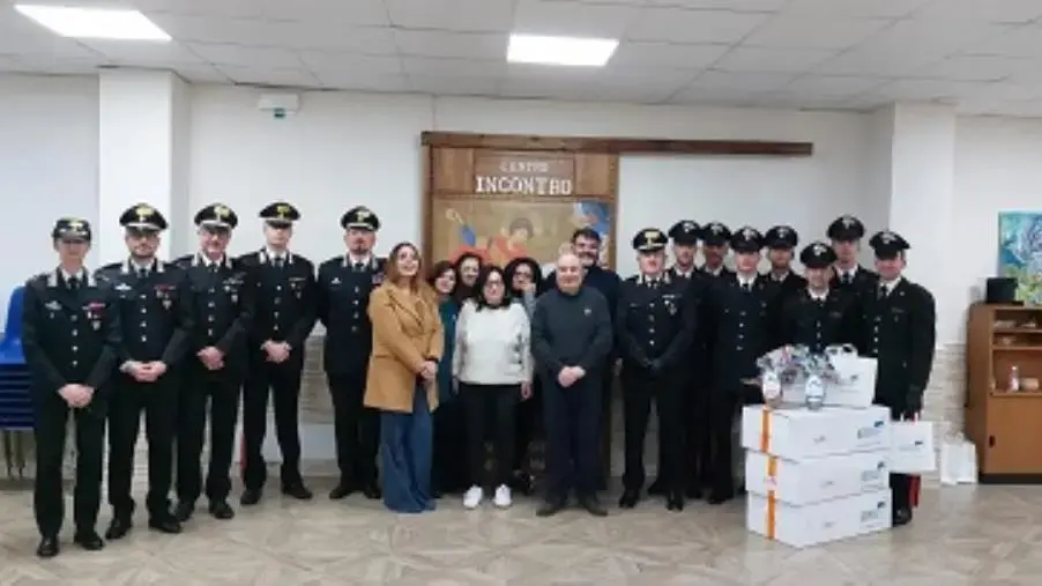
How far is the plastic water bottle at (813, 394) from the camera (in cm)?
495.7
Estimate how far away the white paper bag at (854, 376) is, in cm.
500.0
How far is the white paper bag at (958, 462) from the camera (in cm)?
647.7
